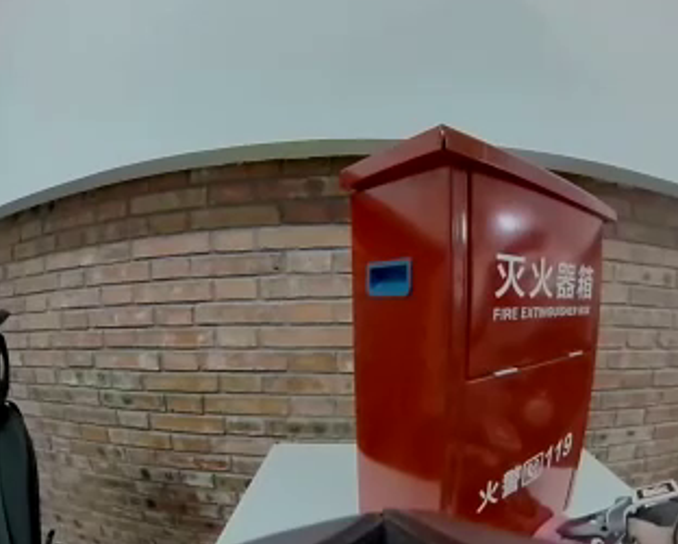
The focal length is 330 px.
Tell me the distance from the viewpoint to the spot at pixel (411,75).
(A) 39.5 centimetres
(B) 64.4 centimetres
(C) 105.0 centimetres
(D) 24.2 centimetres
B
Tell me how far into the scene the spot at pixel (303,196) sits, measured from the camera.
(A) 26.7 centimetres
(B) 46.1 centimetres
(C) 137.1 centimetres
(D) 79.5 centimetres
D
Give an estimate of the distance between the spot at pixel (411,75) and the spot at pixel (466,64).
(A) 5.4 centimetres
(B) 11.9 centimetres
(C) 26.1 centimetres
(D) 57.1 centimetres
B
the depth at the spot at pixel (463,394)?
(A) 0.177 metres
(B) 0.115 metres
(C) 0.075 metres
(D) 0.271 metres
D
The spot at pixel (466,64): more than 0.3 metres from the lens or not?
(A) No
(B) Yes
B
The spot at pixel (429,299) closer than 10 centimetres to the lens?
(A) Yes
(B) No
B
